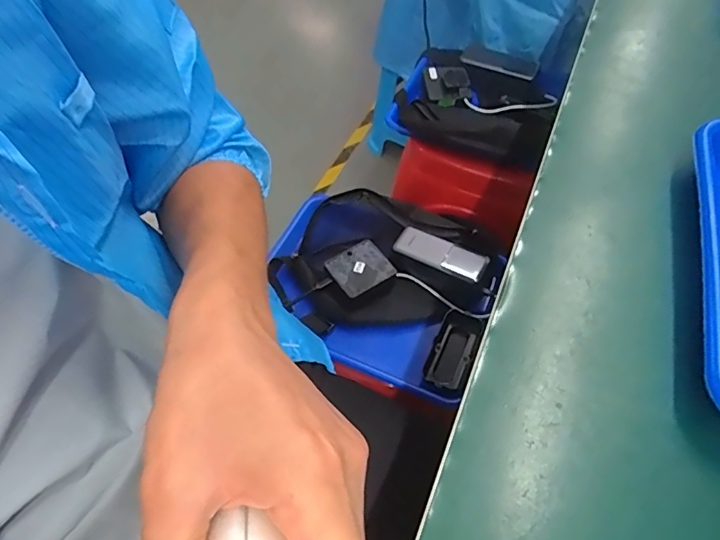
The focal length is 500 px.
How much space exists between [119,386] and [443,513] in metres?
0.246

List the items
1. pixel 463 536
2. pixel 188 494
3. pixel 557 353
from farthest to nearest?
pixel 557 353
pixel 463 536
pixel 188 494

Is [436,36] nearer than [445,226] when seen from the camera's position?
No

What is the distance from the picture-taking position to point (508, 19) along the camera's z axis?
94.7 cm

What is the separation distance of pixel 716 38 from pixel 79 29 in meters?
0.585

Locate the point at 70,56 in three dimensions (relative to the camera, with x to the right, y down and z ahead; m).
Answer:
(-0.140, -0.103, 0.240)

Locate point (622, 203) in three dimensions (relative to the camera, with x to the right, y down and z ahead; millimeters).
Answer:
(193, -49, 365)

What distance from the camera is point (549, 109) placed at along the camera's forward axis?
2.548 ft

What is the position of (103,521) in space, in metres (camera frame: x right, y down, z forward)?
(-0.165, 0.163, 0.321)

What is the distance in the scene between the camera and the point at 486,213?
789 millimetres

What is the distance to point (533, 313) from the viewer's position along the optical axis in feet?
0.991

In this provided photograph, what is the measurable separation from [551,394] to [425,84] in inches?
26.51

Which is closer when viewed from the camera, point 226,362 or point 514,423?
point 226,362

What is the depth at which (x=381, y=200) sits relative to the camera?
2.370ft

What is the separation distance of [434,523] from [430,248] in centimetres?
48.6

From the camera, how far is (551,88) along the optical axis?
0.829 m

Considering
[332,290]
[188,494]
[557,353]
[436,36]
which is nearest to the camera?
[188,494]

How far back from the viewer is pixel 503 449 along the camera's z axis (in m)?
0.257

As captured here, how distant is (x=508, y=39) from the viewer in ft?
3.158

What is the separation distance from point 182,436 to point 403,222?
0.573 m

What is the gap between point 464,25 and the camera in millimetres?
1021

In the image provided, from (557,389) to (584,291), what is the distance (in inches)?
2.82

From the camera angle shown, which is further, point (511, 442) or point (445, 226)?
point (445, 226)
